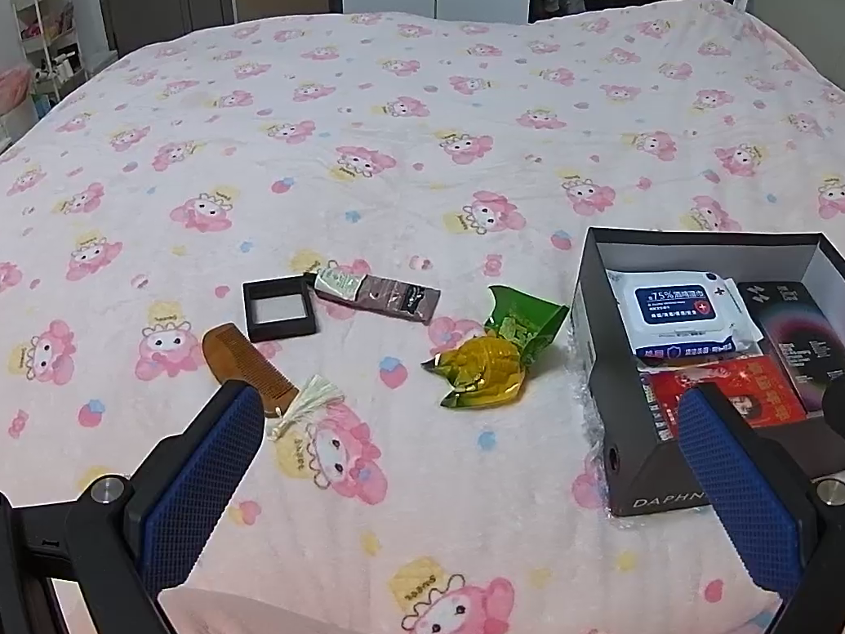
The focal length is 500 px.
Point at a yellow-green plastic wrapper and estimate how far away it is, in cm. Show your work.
Location: (484, 370)
Endpoints: (446, 406), (542, 299)
Apparent size = √((542 − 446)² + (406 − 299)²) = 144 px
Physical size ≈ 12.3 cm
Distance from the camera = focal length × physical size / apparent size = 500 × 12.3 / 144 = 42.7 cm
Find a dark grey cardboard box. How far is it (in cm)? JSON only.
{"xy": [647, 477], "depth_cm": 29.9}
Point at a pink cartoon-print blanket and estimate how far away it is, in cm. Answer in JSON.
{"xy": [461, 193], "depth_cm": 63.8}
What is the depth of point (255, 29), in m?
1.178
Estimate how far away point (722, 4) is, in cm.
115.3
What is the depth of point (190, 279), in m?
0.487
